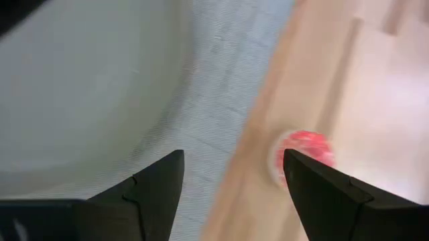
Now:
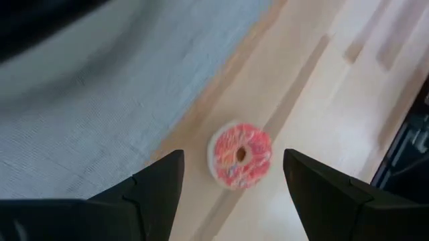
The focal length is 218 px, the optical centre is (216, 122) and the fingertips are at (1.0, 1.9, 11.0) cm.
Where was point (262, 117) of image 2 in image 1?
[311, 118]
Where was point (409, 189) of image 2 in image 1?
out of view
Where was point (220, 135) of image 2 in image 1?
[275, 148]
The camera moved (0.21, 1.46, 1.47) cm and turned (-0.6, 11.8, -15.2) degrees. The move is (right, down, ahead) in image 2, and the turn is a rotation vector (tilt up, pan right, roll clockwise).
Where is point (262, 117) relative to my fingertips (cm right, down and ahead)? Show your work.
In image 1: (311, 118)
Lens distortion: small
With the camera's turn undone = (311, 118) rotated by (0.6, -11.8, 15.2) degrees = (260, 134)
Disparity in y = 134 - 117 = 17 px
Pixels from centre = 134 - 122 = 12 px
Depth = (focal length × move down - pixels from centre × move ahead) / disparity = (218 × 1.46 - 12 × 1.47) / 17 = (318.28 - 17.64) / 17 = 300.64 / 17 = 17.7 cm
Right of the camera = (x - centre x) × depth / focal length = (262 - 216) × 17.7 / 218 = 3.7 cm
Down from the camera = (y - centre y) × depth / focal length = (117 - 122) × 17.7 / 218 = -0.4 cm
Offset = (right, down, depth) - fingertips = (3.7, -0.4, 17.7) - (1.0, 1.9, 11.0) = (2.7, -2.3, 6.7) cm
Is that point where the fingertips would close? no
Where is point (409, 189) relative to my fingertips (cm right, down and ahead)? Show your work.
In image 1: out of view, so can't triangulate
Depth ≈ 23.4 cm
Right of the camera ≈ 21.0 cm
Down from the camera ≈ 7.3 cm
Offset = (right, down, depth) - fingertips = (21.0, 7.3, 23.4) - (1.0, 1.9, 11.0) = (20.0, 5.4, 12.4) cm
Is that point where the fingertips would close? no
